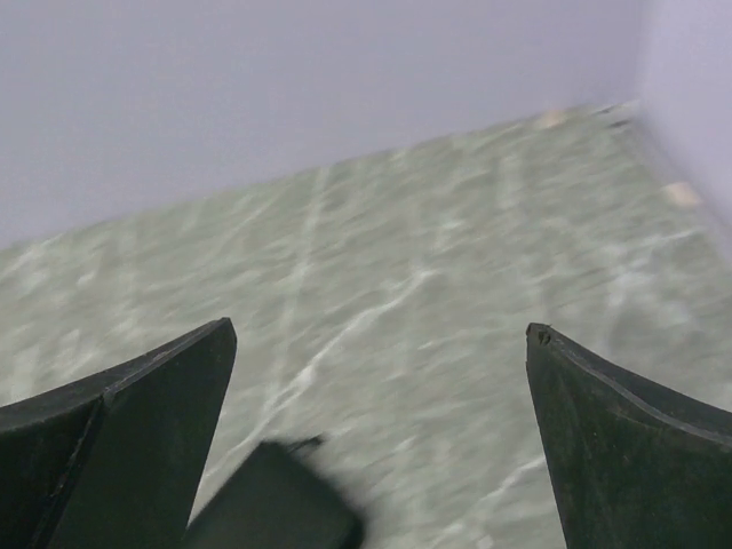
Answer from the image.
Compute the depth of the surface at (379, 25) in camera coordinates. Give it in centimeters.
48.3

How far apart, point to point, are the surface at (671, 262) and the surface at (485, 389) (centimeters)?
20.3

i need the depth for the surface at (485, 389)
Give it in centimeters.
37.9

